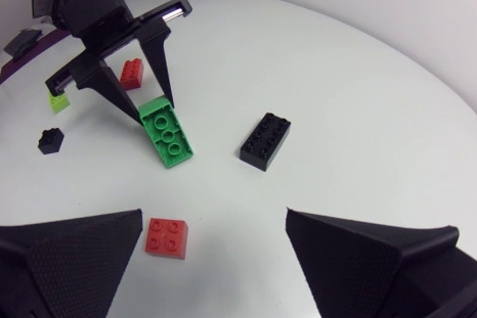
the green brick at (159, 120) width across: 3.2 centimetres.
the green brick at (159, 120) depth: 22.0 centimetres.
